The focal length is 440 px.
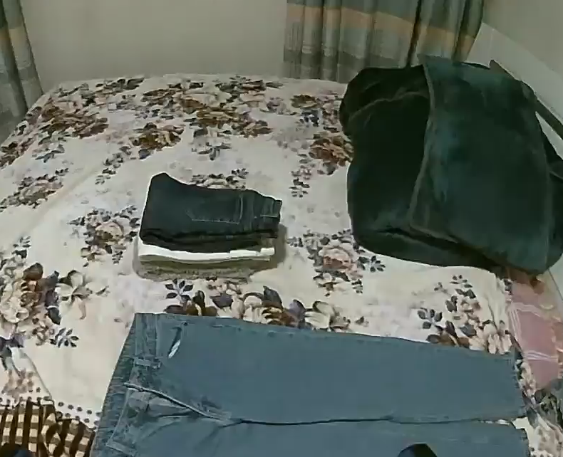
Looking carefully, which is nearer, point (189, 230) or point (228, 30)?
point (189, 230)

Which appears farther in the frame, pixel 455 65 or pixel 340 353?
pixel 455 65

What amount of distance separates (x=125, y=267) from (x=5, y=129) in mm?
1688

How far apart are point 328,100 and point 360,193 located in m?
0.717

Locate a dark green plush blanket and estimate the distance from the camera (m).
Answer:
(466, 170), 1.032 m

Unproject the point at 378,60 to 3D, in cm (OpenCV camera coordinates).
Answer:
(48.5, -82.8, 199.4)

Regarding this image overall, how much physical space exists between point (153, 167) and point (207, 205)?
424 millimetres

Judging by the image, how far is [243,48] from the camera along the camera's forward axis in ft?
6.598

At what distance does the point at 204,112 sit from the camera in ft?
5.141

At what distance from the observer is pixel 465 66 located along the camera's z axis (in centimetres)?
125.1

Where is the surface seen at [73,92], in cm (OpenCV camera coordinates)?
(-89.9, -65.7, 175.0)

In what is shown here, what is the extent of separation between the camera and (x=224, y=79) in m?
1.798

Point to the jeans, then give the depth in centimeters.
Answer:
(309, 419), 74.2 centimeters

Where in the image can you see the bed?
(38,234)

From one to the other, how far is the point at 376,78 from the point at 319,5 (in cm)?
68.5

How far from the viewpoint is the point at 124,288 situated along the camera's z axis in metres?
0.929

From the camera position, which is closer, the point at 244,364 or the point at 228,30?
the point at 244,364

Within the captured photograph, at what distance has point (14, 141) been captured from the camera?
4.691 feet

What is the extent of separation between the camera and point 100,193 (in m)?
1.180

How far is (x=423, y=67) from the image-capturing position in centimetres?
127.8
